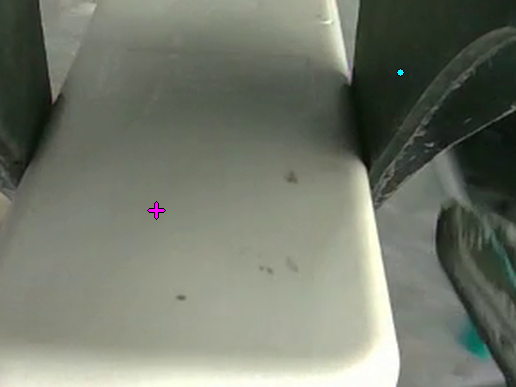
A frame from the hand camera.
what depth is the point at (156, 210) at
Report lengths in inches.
4.1 inches

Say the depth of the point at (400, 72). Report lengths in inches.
4.1 inches

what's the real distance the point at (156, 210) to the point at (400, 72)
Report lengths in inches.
1.4 inches

